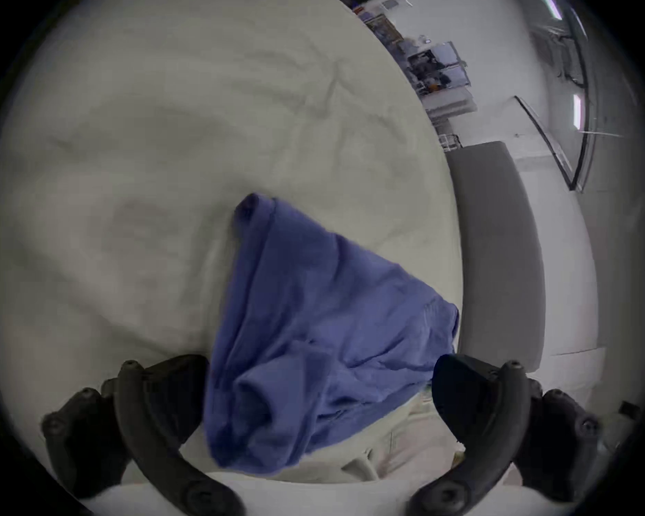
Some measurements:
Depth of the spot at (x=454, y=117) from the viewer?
approx. 4.67 metres
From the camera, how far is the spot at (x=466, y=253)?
approx. 0.90 metres
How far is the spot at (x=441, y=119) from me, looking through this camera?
approx. 4.39 metres
